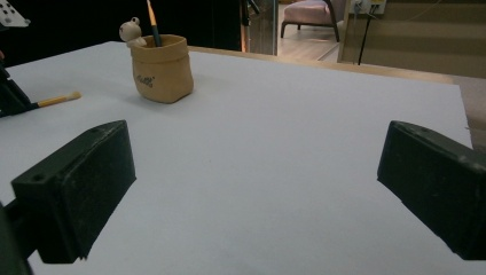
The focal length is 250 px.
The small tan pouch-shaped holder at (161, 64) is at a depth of 31.4 centimetres.
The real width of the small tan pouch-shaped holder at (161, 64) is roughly 7.7 centimetres.
